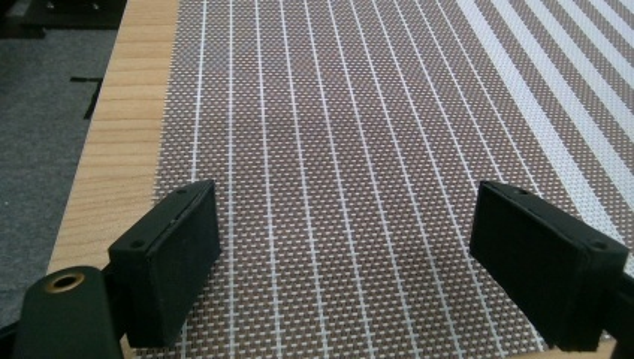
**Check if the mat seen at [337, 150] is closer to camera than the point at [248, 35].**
yes

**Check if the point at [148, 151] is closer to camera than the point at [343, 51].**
yes

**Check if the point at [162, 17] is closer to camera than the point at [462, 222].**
no

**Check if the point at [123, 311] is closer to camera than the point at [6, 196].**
yes

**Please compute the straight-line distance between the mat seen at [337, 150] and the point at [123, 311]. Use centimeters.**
8.5

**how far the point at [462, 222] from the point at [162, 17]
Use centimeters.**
16.2

